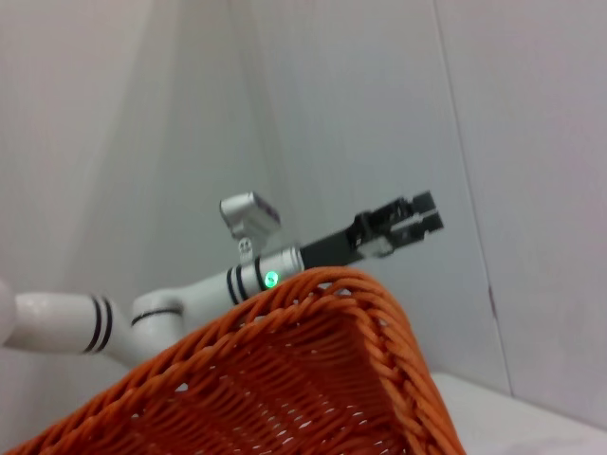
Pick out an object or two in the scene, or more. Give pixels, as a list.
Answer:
- orange basket (285, 379)

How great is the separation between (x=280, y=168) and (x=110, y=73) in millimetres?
448

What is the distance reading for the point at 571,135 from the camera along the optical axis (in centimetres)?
62.8

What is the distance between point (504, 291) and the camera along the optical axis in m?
0.81

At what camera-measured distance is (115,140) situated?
1216 millimetres

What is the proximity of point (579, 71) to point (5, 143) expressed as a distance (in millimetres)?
977

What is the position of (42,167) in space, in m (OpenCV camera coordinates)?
(-0.519, -0.119, 1.123)

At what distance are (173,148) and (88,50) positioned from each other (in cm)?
25.9

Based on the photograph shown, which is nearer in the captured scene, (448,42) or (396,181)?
(448,42)

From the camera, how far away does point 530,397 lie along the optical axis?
0.81 m

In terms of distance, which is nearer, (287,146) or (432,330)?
(432,330)

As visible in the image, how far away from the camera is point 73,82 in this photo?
116.4 centimetres

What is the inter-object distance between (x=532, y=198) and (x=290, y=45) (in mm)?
696

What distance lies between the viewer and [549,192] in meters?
0.69

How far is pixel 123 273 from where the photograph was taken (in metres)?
1.22

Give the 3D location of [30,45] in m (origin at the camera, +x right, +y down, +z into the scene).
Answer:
(-0.536, -0.352, 1.113)

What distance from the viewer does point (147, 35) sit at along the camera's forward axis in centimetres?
127.6

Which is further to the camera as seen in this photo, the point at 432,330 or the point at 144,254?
the point at 144,254
